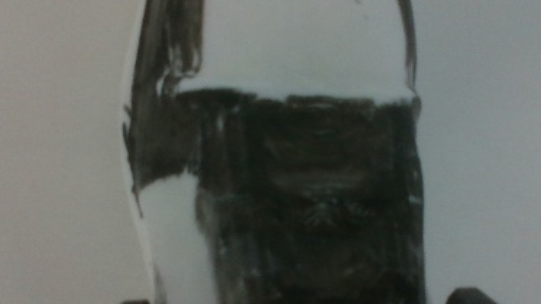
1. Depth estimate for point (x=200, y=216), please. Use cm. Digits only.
8.9
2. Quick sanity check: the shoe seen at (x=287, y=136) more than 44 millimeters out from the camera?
Yes.
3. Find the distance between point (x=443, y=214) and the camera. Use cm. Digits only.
17.1
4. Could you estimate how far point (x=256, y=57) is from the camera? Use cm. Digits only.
9.4
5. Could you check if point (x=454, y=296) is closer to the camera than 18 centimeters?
Yes.
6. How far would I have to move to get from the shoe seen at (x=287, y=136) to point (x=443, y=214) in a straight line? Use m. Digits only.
0.093
